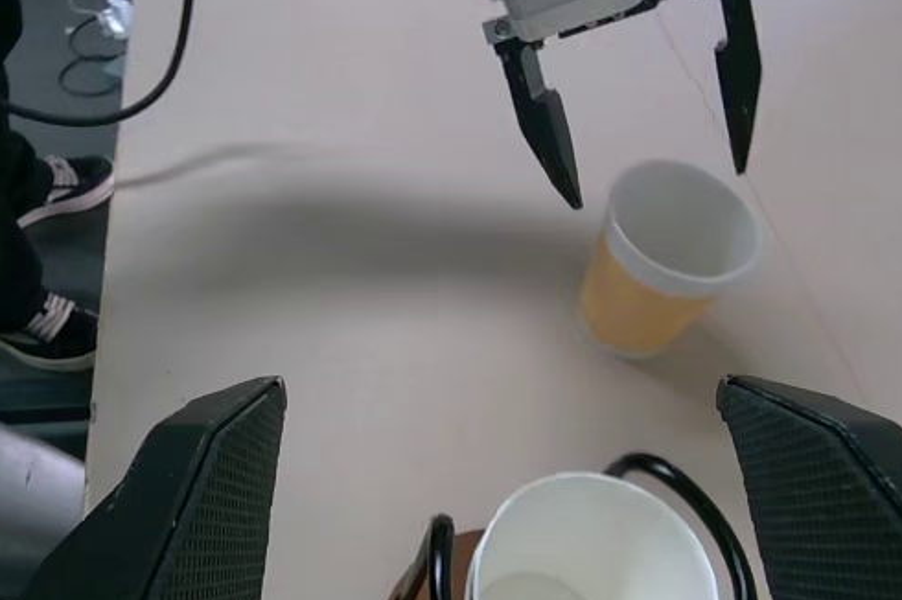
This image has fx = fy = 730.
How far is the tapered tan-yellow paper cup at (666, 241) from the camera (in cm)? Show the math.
True span ≈ 9.6 cm
Edge pixels: (586, 322), (724, 184)
Span in pixels = √((724 - 586)² + (322 - 184)²) = 195 px
Distance from the camera = focal length · true span / span in pixels = 730 · 9.6 / 195 = 35.9 cm
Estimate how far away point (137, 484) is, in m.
0.070
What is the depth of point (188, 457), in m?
0.074
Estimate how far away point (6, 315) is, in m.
1.033
